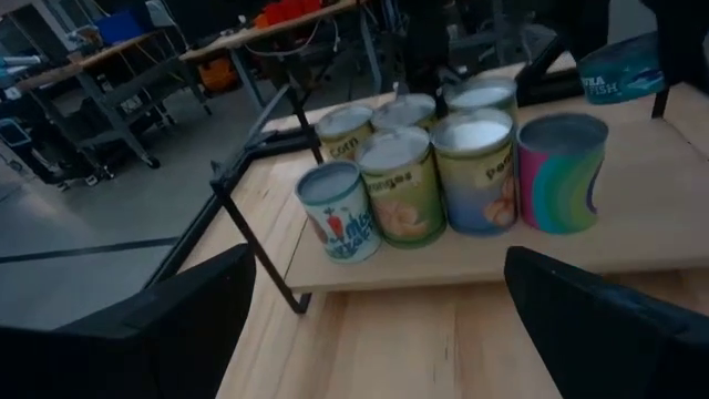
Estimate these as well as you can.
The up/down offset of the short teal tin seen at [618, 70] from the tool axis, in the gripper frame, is 58 mm up.
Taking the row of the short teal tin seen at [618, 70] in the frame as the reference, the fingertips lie below it.
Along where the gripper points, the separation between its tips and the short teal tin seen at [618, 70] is 195 mm.
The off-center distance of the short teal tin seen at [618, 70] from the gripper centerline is 190 mm right.
